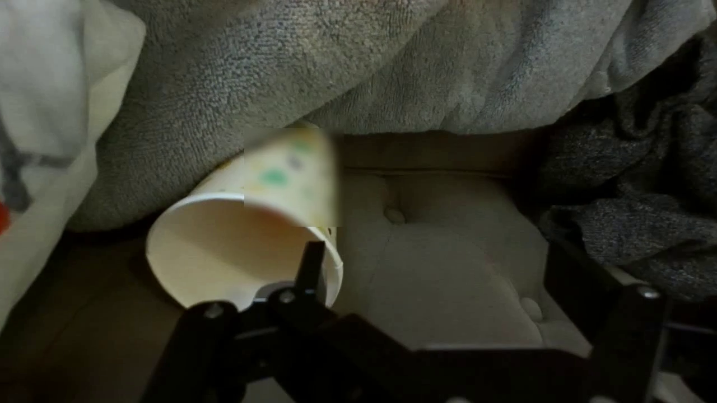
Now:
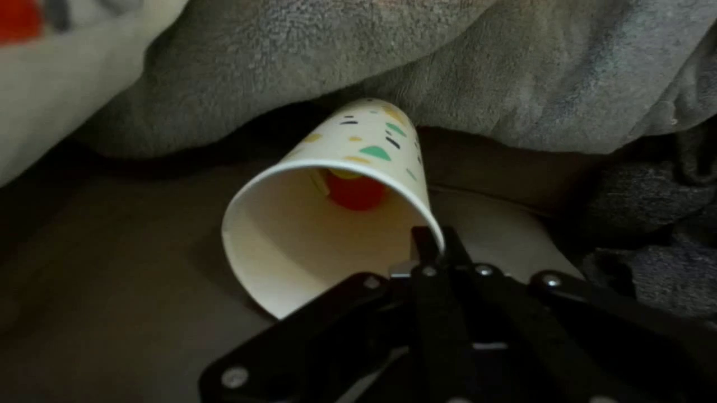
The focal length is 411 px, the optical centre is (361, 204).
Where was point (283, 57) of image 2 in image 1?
[228, 119]
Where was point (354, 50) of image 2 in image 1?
[295, 96]
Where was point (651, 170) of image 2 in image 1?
[593, 131]
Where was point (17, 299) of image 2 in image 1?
[32, 385]
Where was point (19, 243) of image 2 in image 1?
[18, 331]
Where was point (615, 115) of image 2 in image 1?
[553, 94]
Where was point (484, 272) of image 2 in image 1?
on the gripper
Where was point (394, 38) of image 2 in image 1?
[331, 76]
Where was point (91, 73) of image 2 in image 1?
[56, 217]
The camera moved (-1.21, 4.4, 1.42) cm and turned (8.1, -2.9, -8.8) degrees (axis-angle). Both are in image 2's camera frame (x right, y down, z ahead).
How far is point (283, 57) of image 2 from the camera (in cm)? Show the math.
In image 1: (228, 119)
Lens distortion: small
Corrected for the turn = (228, 119) rotated by (-8.1, 2.9, 8.8) degrees = (263, 162)
Shift in y = 162 - 57 = 105 px
Pixels from centre = 162 - 204 = -42 px
Depth = (focal length * move down - pixels from centre * move ahead) / shift = (411 * 4.4 - (-42) * 1.42) / 105 = (1808.4 - (-59.64)) / 105 = 1868.04 / 105 = 17.8 cm
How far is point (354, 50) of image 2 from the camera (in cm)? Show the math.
In image 1: (295, 96)
Lens distortion: small
Corrected for the turn = (295, 96) rotated by (-8.1, 2.9, 8.8) degrees = (330, 150)
Shift in y = 150 - 50 = 100 px
Pixels from centre = 150 - 204 = -54 px
Depth = (focal length * move down - pixels from centre * move ahead) / shift = (411 * 4.4 - (-54) * 1.42) / 100 = (1808.4 - (-76.68)) / 100 = 1885.08 / 100 = 18.9 cm
